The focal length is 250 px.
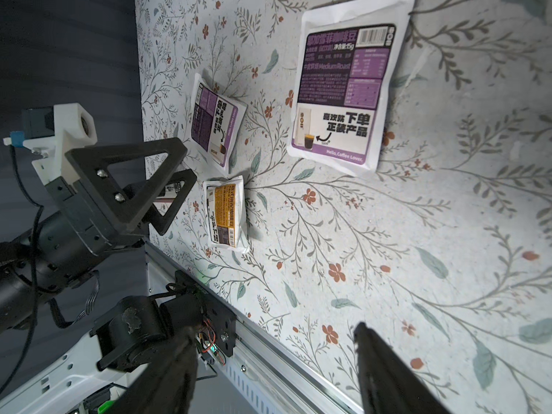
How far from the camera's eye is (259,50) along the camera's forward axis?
0.927ft

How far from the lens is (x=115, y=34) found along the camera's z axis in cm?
53.7

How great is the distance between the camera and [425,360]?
19.2 centimetres

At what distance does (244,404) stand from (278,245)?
0.262m

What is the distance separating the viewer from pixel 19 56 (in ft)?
1.464

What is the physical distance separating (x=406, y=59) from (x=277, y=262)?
22.5 cm

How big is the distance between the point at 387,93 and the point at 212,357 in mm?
458

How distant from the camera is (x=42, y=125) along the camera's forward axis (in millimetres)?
221

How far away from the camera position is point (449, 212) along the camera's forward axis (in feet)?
0.557

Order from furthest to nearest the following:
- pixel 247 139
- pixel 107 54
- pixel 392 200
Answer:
pixel 107 54 > pixel 247 139 > pixel 392 200

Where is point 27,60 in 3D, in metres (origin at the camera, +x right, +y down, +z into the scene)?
(-0.460, -0.253, 0.454)

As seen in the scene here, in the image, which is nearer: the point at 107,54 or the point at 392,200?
the point at 392,200

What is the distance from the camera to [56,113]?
225 millimetres

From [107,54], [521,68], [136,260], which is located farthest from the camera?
[136,260]

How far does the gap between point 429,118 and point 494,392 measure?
177mm

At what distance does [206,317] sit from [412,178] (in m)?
0.382

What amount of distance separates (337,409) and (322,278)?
129mm

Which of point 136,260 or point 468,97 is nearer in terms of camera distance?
point 468,97

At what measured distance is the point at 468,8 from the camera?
0.494 feet

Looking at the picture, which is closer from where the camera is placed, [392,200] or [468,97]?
[468,97]

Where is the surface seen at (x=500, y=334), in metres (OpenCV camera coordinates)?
(0.144, 0.076, 0.158)

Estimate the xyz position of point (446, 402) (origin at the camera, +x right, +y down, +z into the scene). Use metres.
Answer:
(0.127, 0.135, 0.184)

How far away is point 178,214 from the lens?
48.5cm
